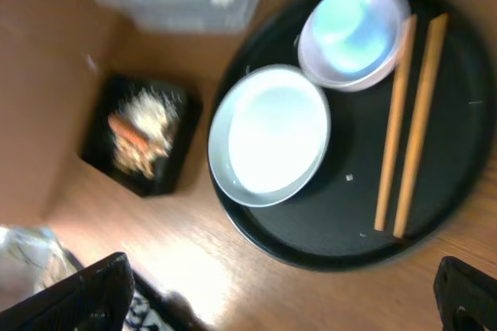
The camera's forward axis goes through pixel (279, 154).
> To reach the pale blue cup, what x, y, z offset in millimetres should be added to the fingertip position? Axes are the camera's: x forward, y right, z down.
(257, 82, -169)
